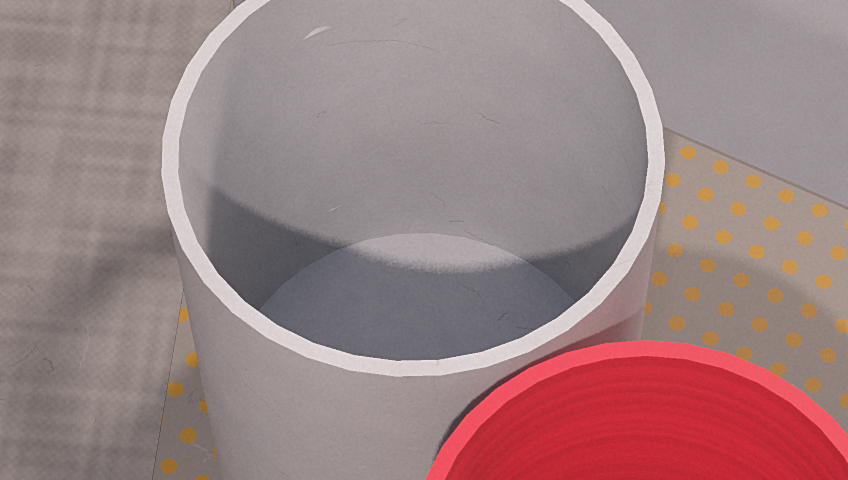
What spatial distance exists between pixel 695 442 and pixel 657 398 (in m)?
0.015

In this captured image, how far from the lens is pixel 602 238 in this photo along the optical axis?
1.732 feet

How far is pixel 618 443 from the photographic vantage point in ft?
1.518

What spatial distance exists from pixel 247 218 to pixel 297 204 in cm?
1.8

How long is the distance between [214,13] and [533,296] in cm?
10.9

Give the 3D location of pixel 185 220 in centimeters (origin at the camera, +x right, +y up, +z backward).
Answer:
(-4.3, 0.3, -45.4)

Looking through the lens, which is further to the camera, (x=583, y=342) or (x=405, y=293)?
(x=405, y=293)

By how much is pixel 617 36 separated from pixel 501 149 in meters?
0.069

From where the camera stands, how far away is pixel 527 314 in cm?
56.5

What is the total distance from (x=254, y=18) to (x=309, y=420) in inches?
3.02

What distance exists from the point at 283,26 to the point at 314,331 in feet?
0.321

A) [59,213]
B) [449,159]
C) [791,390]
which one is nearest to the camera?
[791,390]

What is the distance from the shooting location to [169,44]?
1.985 ft

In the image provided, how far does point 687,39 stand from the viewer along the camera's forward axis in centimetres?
145.3

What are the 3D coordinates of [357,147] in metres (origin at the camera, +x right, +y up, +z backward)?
(-0.014, 0.020, -0.539)

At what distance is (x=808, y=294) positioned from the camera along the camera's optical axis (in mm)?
572

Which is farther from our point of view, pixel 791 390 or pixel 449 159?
pixel 449 159

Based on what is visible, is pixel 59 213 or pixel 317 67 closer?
pixel 317 67

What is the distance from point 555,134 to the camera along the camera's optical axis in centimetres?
51.7

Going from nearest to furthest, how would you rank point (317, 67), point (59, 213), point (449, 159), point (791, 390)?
point (791, 390) < point (317, 67) < point (449, 159) < point (59, 213)

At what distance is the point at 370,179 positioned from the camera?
1.810 ft

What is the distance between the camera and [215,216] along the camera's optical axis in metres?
0.510

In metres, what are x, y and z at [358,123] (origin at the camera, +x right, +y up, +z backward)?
(-0.014, 0.024, -0.531)
